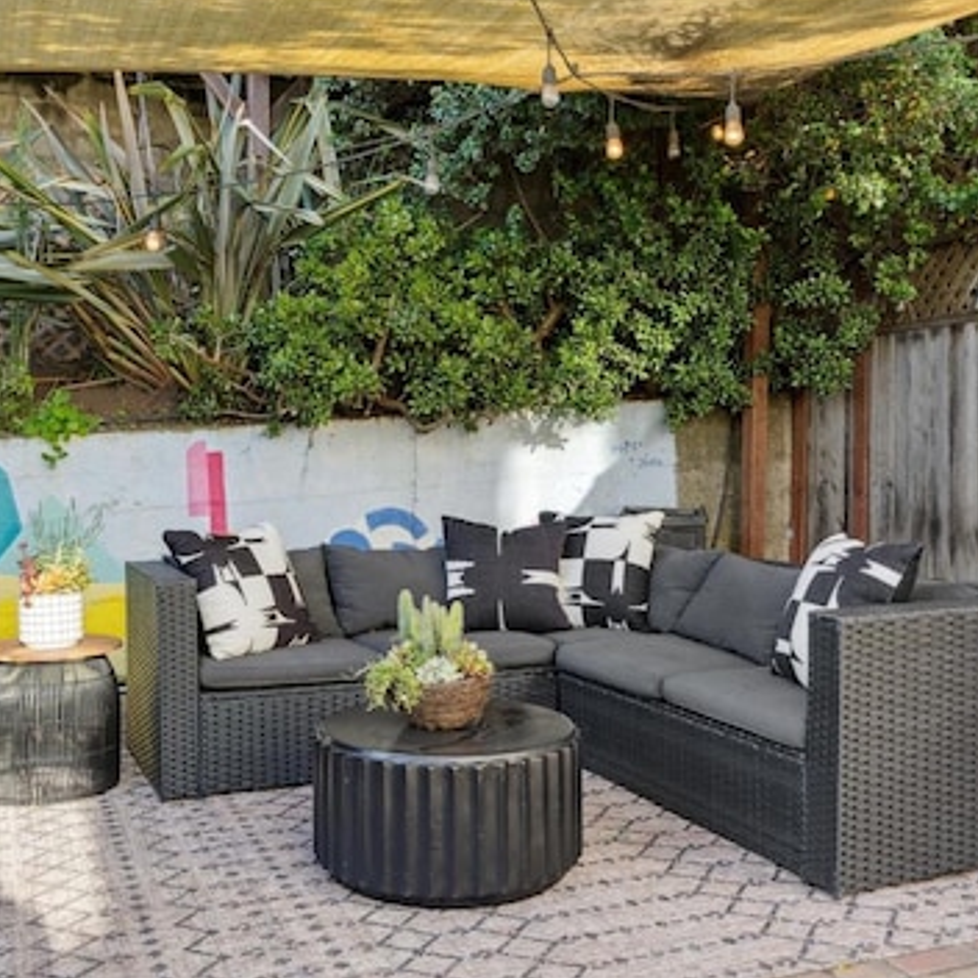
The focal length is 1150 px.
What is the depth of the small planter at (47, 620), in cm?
384.8
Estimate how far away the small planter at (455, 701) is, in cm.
294.3
